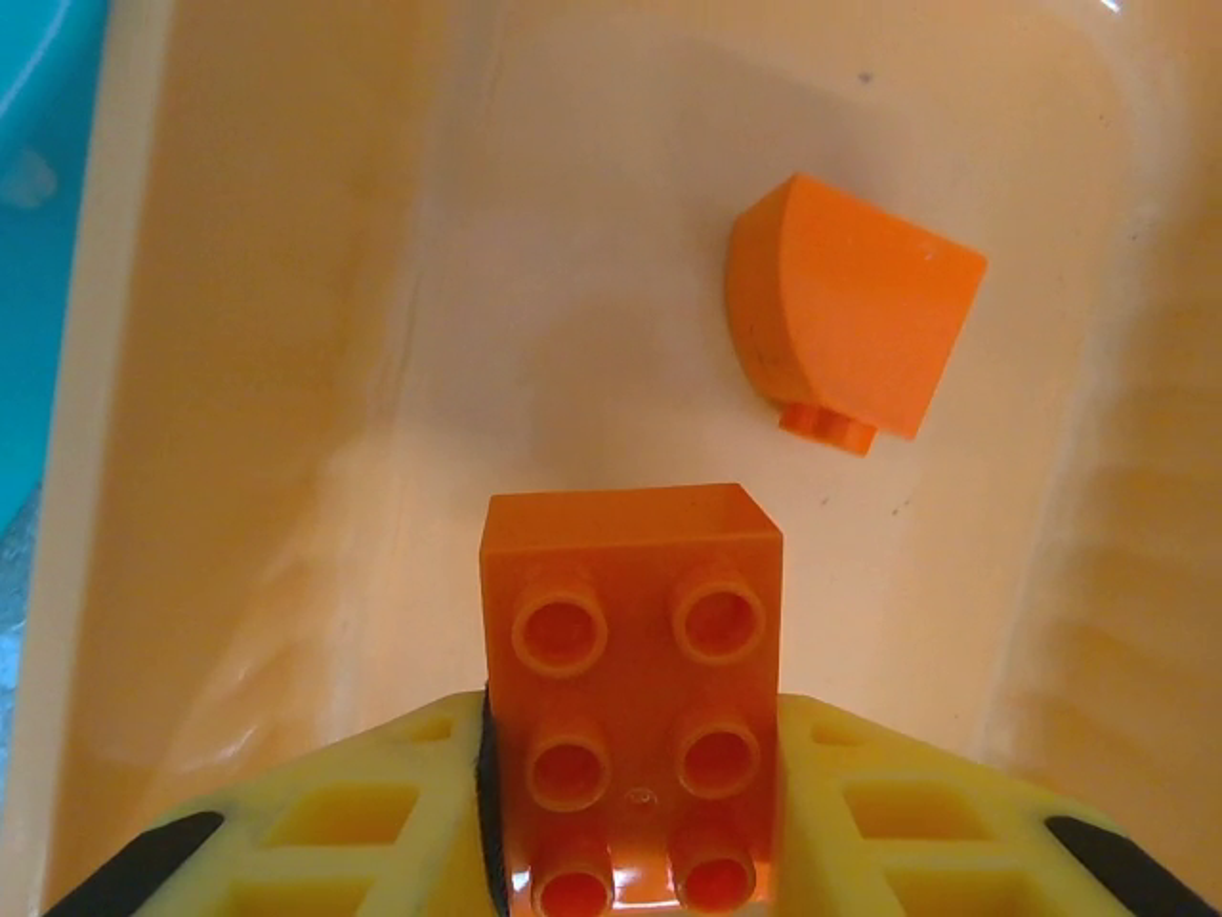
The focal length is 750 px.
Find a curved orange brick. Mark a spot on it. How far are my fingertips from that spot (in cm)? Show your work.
Where the fingertips would meet: at (630, 741), depth ~ 9.3 cm
Curved orange brick: at (854, 316), depth ~ 10.8 cm
Forward = object depth - fingertip depth = 10.8 - 9.3 = 1.5 cm
Right of the fingertips ~ 3.3 cm
Down from the fingertips ~ -5.6 cm
Distance = sqrt(forward**2 + right**2 + down**2) = sqrt(1.5**2 + 3.3**2 + (-5.6)**2) = 6.7 cm
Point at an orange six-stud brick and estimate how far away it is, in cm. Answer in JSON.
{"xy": [631, 698], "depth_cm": 8.0}
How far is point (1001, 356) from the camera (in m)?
0.140
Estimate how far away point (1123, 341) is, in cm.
13.7
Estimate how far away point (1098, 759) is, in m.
0.131
